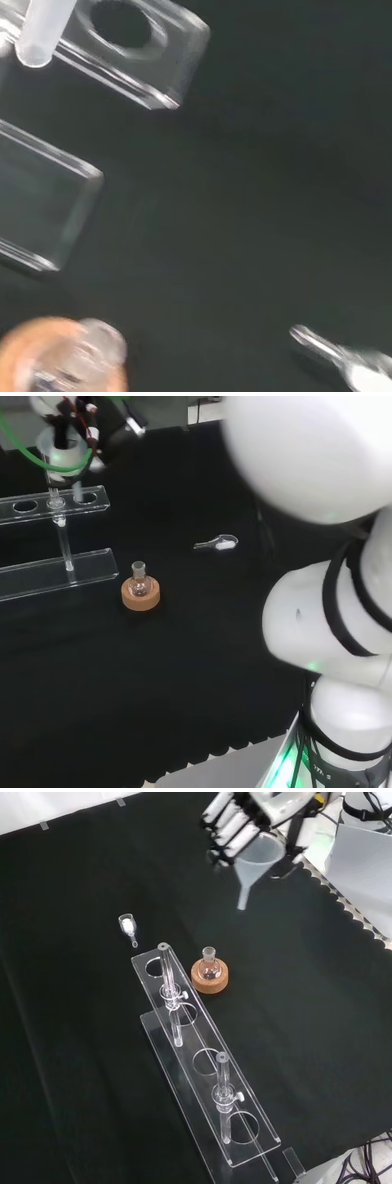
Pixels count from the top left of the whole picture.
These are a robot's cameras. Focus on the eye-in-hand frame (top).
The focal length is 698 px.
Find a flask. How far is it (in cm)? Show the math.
Pixel: (65, 377)
Edge pixels: (44, 351), (106, 386)
Apparent size = sqrt((106 - 44)^2 + (386 - 351)^2) = 71 px
True size: about 4.2 cm
Depth = focal length * true size / apparent size = 698 * 4.2 / 71 = 41.3 cm
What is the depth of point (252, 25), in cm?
73.0
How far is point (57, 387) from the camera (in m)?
0.386
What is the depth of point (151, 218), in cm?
53.2
